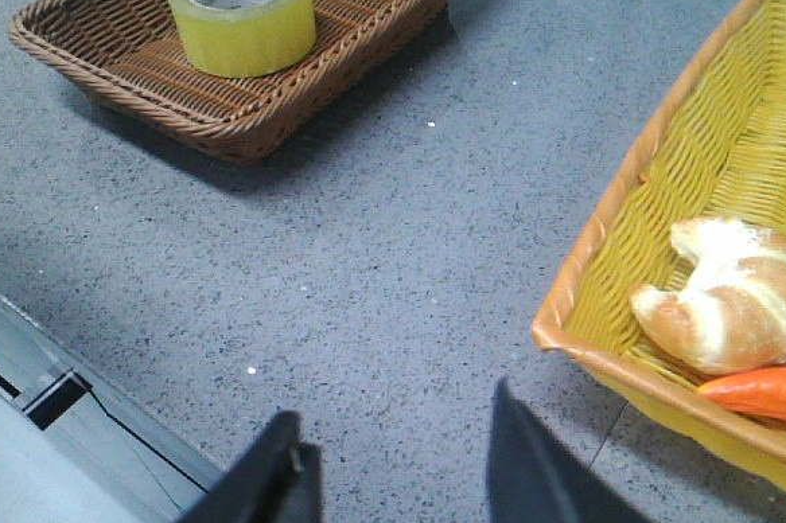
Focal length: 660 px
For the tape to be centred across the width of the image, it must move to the right.
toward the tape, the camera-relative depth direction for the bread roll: farther
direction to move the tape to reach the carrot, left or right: right
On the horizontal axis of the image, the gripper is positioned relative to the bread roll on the left.
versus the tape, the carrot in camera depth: closer
